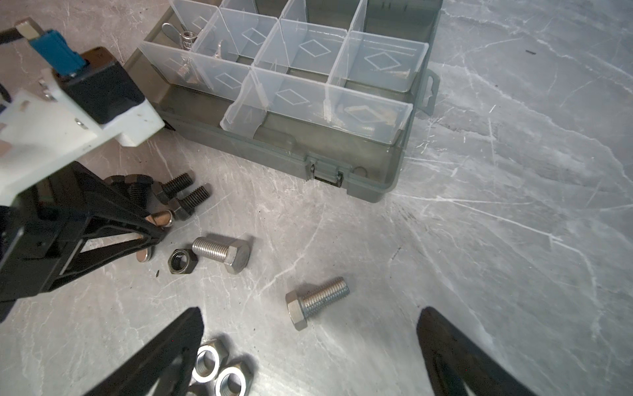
Question: How far forward of the tool tip is the silver bolt, along the tool axis?
Answer: 5.8 centimetres ahead.

Question: side-to-side offset of the silver bolt from fingertips
Answer: 0.8 centimetres to the right.

